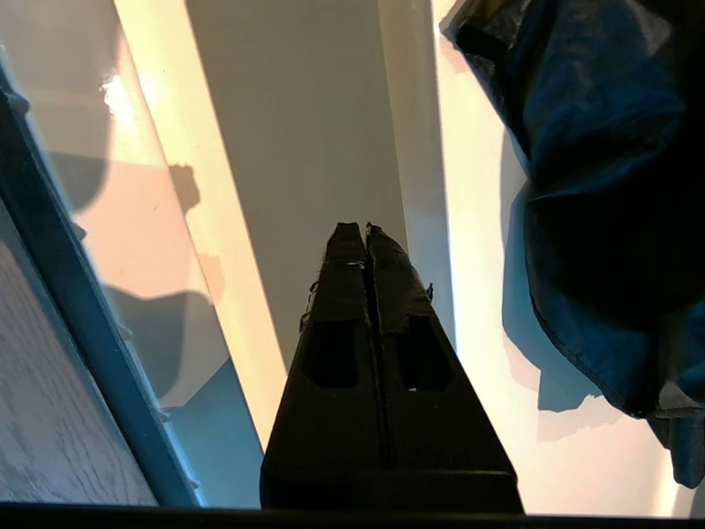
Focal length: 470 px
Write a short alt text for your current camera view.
A dark robot gripper pointing toward pale panels, with crumpled dark blue material on the right.
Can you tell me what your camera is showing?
It shows a black two-fingered gripper in front of cream and grey surfaces, with dark blue wrinkled material at the right and a blue-edged, wood-grained surface at the lower left.
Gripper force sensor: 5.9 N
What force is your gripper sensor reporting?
5.9 N
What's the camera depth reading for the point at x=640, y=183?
Somewhere near 13.4 cm.
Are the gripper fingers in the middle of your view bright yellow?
No, the gripper fingers are black.
